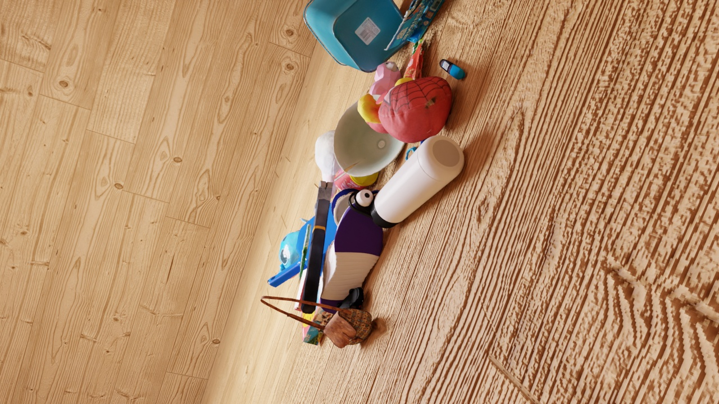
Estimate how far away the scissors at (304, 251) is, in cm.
107.2
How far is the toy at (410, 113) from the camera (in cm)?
87.9
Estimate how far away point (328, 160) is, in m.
1.298
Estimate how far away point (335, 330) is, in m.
0.864
